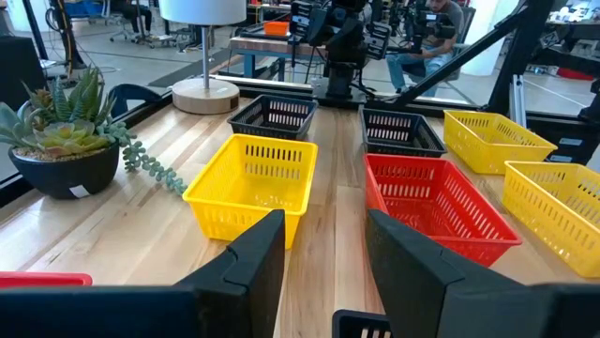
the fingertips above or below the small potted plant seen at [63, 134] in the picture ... below
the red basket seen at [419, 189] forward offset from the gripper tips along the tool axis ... 26 cm
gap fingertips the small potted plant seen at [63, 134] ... 34 cm
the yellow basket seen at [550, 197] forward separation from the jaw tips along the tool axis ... 20 cm
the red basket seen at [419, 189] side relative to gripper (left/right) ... right
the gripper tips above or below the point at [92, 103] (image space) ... below
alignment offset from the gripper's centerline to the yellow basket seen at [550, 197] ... right by 26 cm; down by 8 cm
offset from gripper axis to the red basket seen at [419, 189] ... right by 14 cm; down by 10 cm
